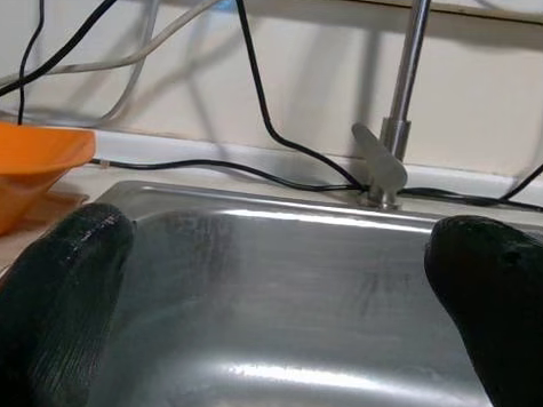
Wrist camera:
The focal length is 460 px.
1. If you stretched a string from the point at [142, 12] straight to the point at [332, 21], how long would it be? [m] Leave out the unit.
0.195
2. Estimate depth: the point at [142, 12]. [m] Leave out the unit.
0.457
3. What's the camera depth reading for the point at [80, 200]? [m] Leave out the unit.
0.355
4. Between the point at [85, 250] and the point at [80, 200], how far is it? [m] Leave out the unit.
0.305
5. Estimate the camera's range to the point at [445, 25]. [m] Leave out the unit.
0.471
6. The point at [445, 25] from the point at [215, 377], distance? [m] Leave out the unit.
0.414
